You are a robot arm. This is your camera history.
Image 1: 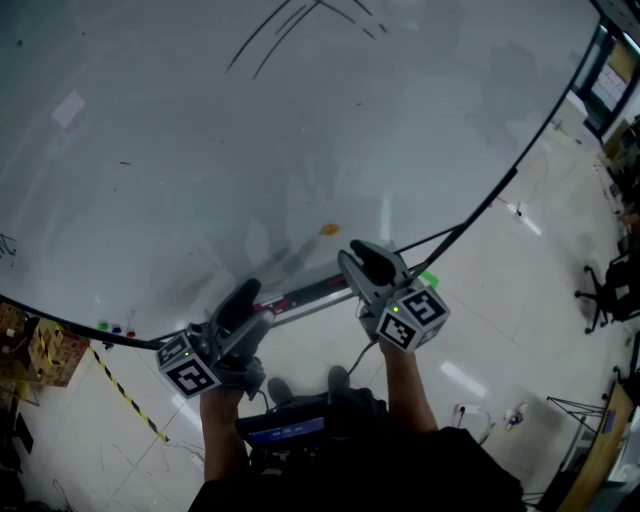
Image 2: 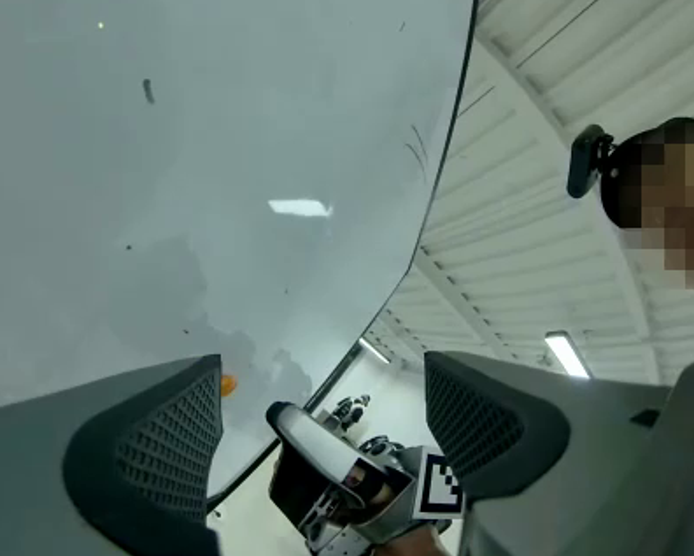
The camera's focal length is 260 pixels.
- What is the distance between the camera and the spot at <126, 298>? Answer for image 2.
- The camera is 10.9 cm from the spot at <126, 298>.
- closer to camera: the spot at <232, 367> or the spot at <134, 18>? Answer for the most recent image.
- The spot at <134, 18> is closer to the camera.
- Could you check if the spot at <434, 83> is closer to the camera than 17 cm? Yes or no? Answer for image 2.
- No
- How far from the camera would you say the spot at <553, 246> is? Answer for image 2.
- The spot at <553, 246> sits about 173.3 cm away.
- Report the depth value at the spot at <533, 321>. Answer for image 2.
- About 248.7 cm from the camera.
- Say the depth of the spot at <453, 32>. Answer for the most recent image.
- Looks like 23.7 cm.
